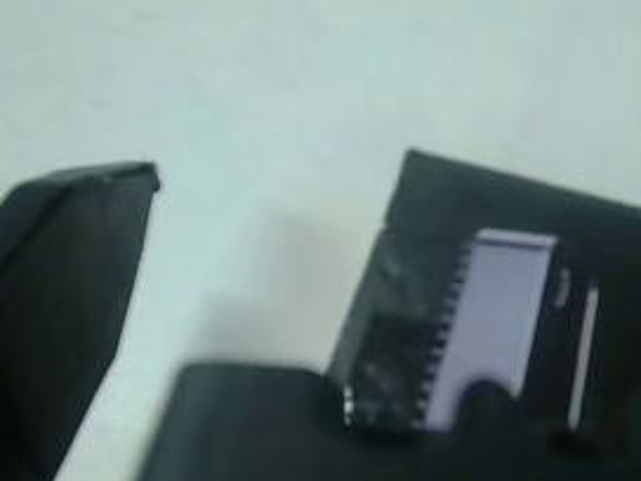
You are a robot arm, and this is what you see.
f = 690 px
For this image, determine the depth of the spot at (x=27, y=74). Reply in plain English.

It's roughly 5.6 inches from the lens.

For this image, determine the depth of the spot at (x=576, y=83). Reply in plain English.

It's roughly 5.3 inches from the lens.

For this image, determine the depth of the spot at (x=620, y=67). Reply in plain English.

It's roughly 5.4 inches from the lens.

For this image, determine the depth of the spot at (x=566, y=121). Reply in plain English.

It's roughly 5.2 inches from the lens.

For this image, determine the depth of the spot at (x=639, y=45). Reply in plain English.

It's roughly 5.4 inches from the lens.

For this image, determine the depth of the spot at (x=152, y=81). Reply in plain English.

It's roughly 5.6 inches from the lens.

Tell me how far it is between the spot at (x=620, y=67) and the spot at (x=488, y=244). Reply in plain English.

Roughly 2.5 inches in a straight line.

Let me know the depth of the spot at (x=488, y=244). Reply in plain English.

Its depth is about 3.9 inches.

